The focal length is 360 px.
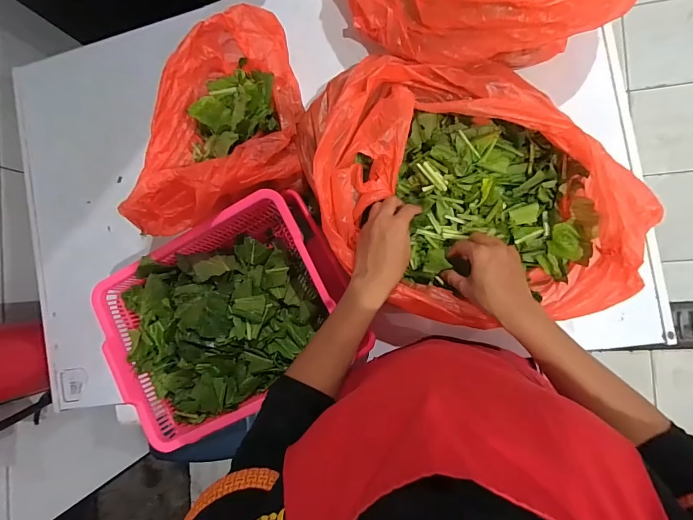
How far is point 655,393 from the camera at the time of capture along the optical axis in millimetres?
1247

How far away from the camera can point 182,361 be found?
1.698ft

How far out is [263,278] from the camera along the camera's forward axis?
557 mm

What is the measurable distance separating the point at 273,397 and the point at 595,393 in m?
0.337

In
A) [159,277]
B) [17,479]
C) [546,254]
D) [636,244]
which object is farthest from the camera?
[17,479]

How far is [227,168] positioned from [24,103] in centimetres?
57.7

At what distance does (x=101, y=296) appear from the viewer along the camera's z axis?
0.552 meters

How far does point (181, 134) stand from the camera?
549 millimetres

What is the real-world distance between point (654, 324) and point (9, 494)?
3.979 feet

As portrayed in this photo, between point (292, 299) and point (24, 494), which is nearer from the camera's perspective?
point (292, 299)

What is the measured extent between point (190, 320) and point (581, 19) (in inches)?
24.35

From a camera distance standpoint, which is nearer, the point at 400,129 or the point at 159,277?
the point at 400,129

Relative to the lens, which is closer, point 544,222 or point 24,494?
point 544,222

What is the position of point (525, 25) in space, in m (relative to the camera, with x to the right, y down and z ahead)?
(0.201, -0.263, 0.402)

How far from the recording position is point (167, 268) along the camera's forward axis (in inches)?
21.92

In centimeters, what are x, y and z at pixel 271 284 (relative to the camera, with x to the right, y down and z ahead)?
(-11.7, 3.8, 55.8)

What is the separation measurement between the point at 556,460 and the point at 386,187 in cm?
35.4

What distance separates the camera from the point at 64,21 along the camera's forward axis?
2.506ft

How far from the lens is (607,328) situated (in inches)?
20.96

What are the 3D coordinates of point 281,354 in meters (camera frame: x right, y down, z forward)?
(-0.098, 0.143, 0.540)

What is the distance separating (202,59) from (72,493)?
1.055 meters

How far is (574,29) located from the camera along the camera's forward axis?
406 mm

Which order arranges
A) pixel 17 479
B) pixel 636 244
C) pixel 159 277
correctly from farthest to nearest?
1. pixel 17 479
2. pixel 159 277
3. pixel 636 244
